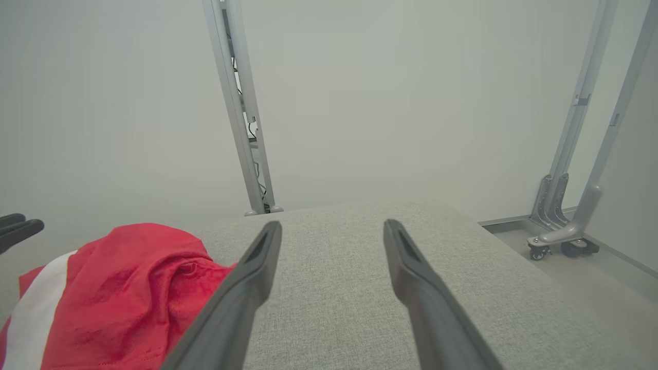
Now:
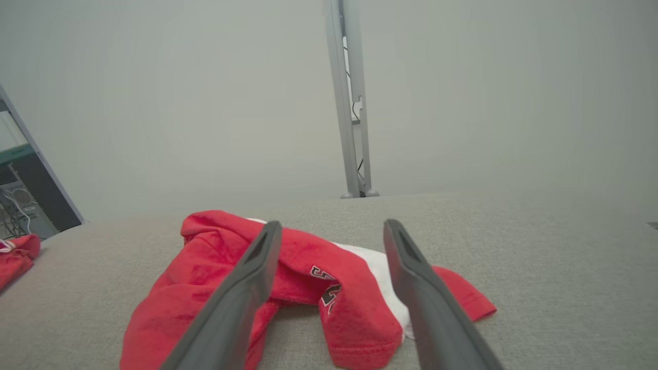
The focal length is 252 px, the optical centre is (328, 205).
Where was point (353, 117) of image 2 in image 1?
[250, 134]
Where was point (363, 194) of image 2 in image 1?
[267, 210]
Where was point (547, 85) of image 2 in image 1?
[411, 111]
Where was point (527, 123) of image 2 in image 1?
[400, 142]
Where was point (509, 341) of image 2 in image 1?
[343, 333]
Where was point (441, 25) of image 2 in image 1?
[322, 56]
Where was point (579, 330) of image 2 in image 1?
[398, 314]
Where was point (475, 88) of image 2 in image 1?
[356, 112]
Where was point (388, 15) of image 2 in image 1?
[274, 43]
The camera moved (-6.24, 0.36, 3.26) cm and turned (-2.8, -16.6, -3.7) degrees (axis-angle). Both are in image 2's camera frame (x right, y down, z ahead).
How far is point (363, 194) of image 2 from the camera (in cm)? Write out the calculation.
Same point in image 1: (267, 210)
Lens distortion: small
With the camera's turn undone = (267, 210) rotated by (2.8, 16.6, 3.7) degrees = (341, 196)
Disparity in x = 341 - 363 = -22 px
Pixels from centre = 341 - 328 = 13 px
Depth = (focal length * move right - pixels from centre * move ahead) / disparity = (252 * (-6.24) - 13 * 3.26) / (-22) = (-1572.48 - 42.38) / (-22) = -1614.86 / (-22) = 73.4 cm
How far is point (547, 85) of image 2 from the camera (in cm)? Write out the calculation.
Same point in image 1: (411, 111)
Lens distortion: too large to triangulate
Depth: about 54.4 cm
